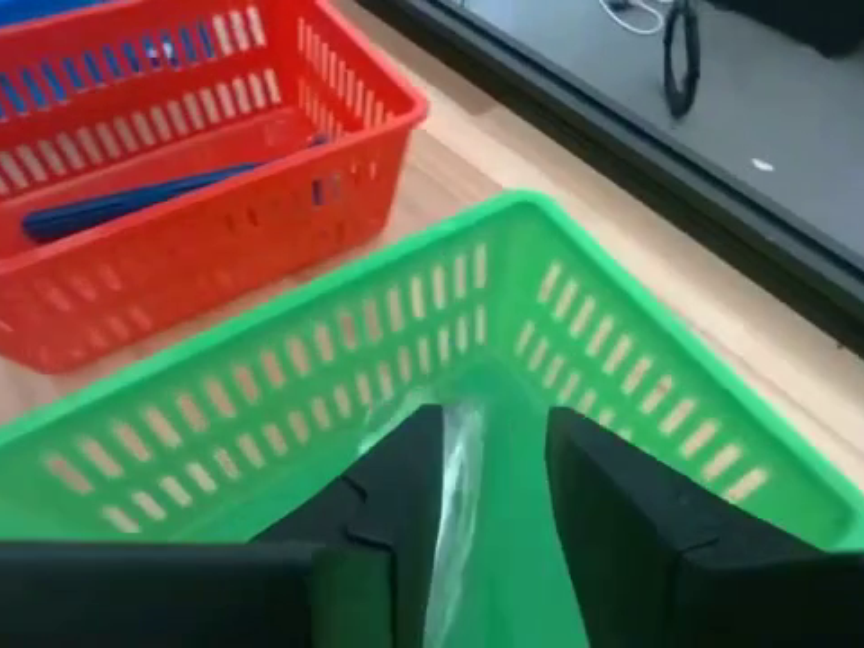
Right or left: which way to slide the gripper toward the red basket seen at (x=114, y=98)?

Left

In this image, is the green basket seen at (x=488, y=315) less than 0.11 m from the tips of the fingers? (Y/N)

Y

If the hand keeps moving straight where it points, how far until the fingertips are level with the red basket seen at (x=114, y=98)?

14.1 cm

